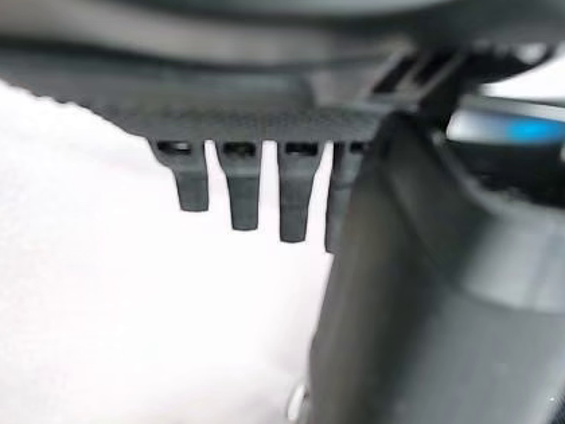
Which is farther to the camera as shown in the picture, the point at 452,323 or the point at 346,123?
the point at 346,123

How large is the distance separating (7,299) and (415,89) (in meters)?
0.75

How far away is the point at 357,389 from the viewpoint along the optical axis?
7.3 cm

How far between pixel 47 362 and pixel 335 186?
80.2cm

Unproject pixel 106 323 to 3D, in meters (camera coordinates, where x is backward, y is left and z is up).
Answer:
(-0.828, 0.373, -0.236)

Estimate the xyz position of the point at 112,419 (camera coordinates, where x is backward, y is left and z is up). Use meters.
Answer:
(-0.910, 0.411, -0.499)

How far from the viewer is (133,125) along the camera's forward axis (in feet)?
0.30

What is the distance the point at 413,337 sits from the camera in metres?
0.06

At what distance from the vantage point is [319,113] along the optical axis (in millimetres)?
79

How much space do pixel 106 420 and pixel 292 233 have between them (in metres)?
0.97

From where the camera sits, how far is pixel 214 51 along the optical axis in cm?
5.7

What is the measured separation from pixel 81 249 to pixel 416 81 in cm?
78.2

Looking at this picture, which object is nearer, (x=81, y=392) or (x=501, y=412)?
(x=501, y=412)

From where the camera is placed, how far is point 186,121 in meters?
0.09

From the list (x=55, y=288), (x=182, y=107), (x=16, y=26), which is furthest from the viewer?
(x=55, y=288)

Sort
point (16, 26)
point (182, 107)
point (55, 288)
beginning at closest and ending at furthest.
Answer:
point (16, 26) → point (182, 107) → point (55, 288)

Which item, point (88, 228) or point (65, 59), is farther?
point (88, 228)

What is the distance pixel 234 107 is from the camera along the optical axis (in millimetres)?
74

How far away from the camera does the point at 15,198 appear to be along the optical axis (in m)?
0.61

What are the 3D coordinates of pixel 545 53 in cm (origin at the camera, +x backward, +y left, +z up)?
(-5.8, -3.4, 2.0)

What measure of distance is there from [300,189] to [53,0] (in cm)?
9.7

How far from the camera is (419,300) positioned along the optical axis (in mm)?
62
